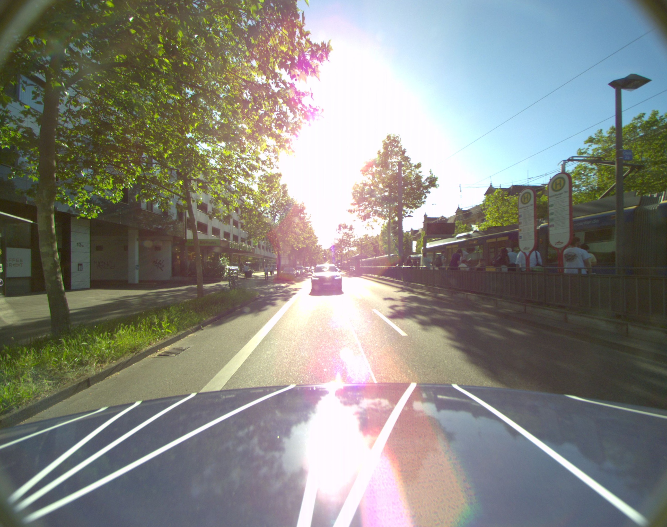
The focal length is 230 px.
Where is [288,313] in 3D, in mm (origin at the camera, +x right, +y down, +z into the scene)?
(-1662, 1688, 8367)

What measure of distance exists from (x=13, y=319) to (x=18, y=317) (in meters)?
0.32

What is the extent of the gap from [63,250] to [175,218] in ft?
28.7

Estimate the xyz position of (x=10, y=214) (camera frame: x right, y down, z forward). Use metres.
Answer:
(-15.10, -2.37, 10.90)

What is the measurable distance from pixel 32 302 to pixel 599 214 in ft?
70.7

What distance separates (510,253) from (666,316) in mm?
6092

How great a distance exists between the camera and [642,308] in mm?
3943

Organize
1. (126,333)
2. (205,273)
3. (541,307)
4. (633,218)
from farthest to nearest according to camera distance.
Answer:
(205,273) > (633,218) > (541,307) > (126,333)

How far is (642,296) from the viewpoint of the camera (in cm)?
393

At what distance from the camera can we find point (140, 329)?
5.17m

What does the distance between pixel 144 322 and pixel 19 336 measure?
2.88 meters

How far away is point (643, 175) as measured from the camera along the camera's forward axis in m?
19.6

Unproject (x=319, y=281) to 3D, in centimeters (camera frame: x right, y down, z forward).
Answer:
(-89, 93, 1399)

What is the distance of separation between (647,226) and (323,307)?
9909 millimetres

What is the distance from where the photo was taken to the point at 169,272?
22.1 m

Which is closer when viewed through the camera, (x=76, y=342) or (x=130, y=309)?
(x=76, y=342)

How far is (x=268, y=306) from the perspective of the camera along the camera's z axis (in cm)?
1006

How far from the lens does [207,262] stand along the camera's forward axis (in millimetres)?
26711

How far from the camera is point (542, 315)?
18.3 ft

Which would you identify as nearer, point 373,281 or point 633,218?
point 633,218

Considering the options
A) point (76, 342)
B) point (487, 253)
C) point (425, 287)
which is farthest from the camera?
point (487, 253)

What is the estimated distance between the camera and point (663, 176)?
63.6 ft
